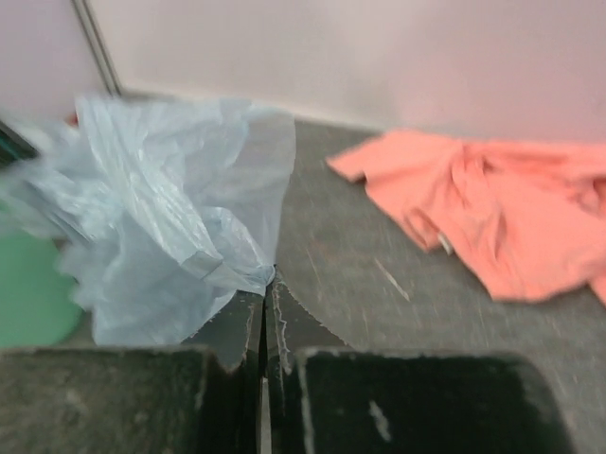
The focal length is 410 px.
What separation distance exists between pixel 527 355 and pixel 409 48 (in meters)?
0.473

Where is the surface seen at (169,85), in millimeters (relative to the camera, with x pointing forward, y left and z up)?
(916, 306, 325)

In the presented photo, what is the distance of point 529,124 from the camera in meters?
0.657

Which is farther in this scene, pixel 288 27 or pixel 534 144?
pixel 288 27

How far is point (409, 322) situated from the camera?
45.7 cm

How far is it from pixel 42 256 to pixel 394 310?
0.380 m

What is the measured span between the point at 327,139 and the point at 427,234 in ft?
0.931

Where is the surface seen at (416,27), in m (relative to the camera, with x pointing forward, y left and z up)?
(0.632, -0.169, 0.301)

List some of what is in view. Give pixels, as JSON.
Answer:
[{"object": "crumpled bag", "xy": [165, 218]}]

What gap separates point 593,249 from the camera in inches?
18.45

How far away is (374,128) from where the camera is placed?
748 millimetres

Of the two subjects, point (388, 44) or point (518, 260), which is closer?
point (518, 260)

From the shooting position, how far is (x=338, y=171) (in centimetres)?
65.0

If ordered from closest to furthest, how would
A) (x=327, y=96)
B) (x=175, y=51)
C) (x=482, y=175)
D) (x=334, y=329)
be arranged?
1. (x=334, y=329)
2. (x=482, y=175)
3. (x=327, y=96)
4. (x=175, y=51)

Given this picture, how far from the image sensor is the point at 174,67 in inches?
34.46

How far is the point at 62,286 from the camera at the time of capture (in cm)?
42.7

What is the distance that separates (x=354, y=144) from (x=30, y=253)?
0.515m

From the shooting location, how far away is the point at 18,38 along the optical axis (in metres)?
0.761
